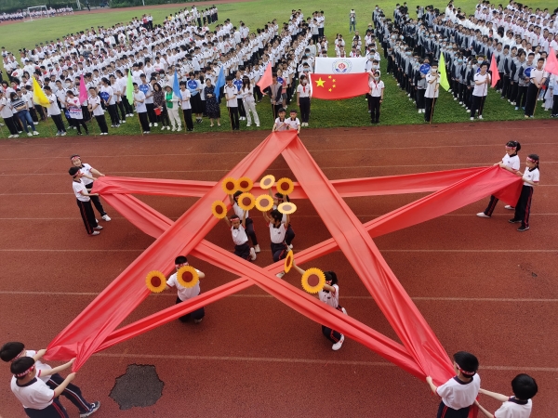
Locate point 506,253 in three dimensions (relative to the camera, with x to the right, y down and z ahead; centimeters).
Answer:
(328, 64, 576)

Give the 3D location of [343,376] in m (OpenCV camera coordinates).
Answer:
(0.69, 1.78, 4.24)

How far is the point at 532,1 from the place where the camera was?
24250mm

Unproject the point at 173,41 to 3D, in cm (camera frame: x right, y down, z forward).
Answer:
(-485, -771, 1833)

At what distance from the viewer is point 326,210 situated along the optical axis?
5.48 meters

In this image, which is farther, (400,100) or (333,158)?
(400,100)

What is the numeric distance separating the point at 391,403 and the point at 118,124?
11192 mm

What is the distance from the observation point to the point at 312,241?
252 inches

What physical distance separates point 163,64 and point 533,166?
12516 mm

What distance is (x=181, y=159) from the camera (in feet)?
31.4

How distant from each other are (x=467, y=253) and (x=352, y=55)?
29.8 feet

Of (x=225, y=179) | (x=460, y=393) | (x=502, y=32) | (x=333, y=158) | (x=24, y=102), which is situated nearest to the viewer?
(x=460, y=393)

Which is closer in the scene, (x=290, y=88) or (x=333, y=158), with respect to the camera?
(x=333, y=158)

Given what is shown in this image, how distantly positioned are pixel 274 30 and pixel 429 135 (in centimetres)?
1229

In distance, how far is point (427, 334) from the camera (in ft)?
12.1

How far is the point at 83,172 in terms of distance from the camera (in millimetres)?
6570

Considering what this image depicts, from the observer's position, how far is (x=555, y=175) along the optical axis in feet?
25.0

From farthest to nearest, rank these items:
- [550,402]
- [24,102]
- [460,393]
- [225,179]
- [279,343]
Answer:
[24,102] > [225,179] > [279,343] > [550,402] > [460,393]

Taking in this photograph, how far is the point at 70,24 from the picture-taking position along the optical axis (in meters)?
34.4

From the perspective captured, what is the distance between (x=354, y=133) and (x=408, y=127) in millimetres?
1409

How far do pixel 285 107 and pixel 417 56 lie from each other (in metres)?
3.95

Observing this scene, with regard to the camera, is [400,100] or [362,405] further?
[400,100]

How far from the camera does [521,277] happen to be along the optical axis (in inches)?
208
